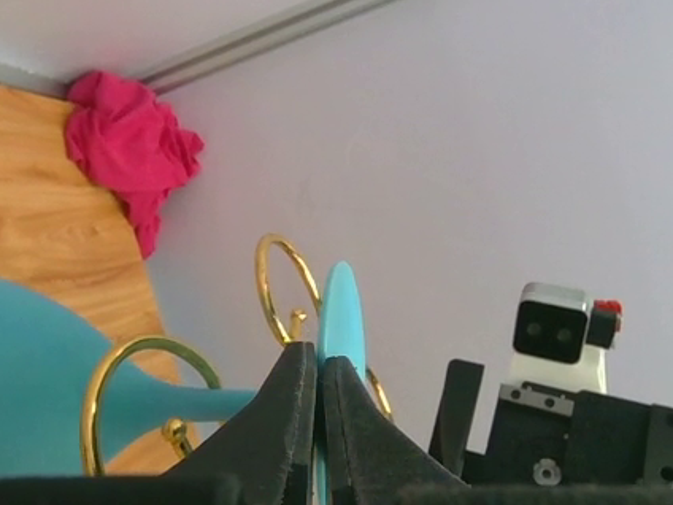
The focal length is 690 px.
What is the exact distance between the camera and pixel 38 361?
18.1cm

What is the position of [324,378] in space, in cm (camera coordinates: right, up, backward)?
(-0.2, -2.2, -12.1)

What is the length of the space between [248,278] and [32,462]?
70.6 cm

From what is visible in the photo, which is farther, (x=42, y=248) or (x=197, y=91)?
(x=197, y=91)

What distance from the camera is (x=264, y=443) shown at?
0.089 m

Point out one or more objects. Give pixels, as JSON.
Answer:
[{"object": "gold ring", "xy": [111, 381]}]

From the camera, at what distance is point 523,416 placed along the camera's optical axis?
411 millimetres

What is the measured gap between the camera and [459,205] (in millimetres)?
810

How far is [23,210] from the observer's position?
639 millimetres

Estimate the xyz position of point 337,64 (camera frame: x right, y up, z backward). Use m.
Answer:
(0.000, 0.225, -0.831)

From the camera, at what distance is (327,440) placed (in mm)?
95

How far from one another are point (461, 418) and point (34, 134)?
52.8cm

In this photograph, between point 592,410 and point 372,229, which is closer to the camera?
point 592,410

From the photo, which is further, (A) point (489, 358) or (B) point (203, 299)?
(B) point (203, 299)

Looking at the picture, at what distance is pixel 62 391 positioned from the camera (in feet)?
0.587

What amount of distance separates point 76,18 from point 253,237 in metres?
0.328

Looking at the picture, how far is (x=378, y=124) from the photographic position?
825 mm

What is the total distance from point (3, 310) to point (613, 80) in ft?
2.379
